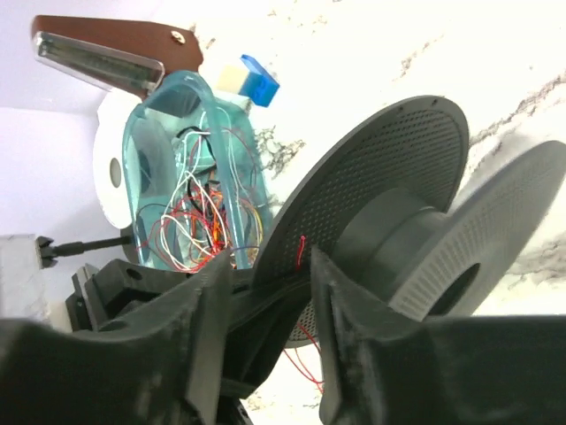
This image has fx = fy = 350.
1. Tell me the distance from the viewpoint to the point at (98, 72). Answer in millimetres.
Estimated at 443 mm.
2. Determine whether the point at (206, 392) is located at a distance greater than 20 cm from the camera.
no
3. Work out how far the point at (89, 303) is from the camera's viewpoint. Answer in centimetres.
The point at (89, 303) sits about 14.7 cm away.
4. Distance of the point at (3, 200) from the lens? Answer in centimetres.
About 66.8 cm from the camera.
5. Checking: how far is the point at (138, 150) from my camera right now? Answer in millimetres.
550 mm from the camera.
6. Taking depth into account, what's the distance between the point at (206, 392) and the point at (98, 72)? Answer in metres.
Close to 0.473 m.
